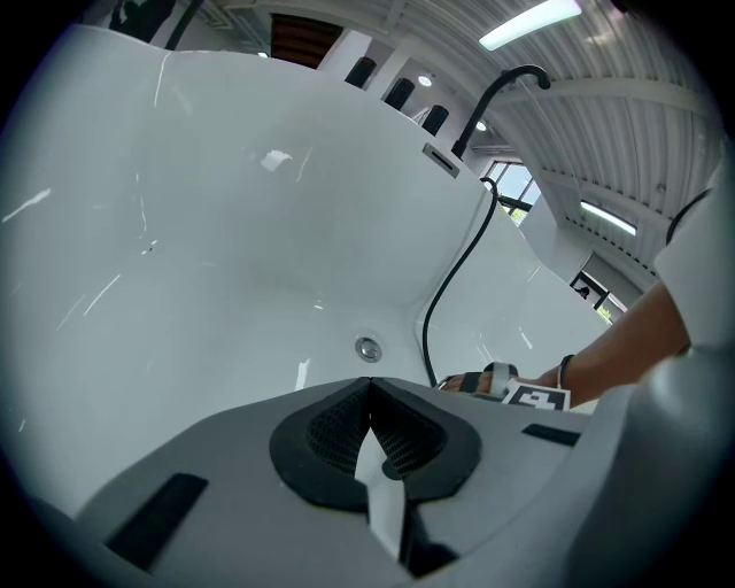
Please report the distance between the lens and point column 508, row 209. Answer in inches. 199.7 in
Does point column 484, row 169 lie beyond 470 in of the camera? no
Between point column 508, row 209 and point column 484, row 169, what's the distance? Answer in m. 2.579 m
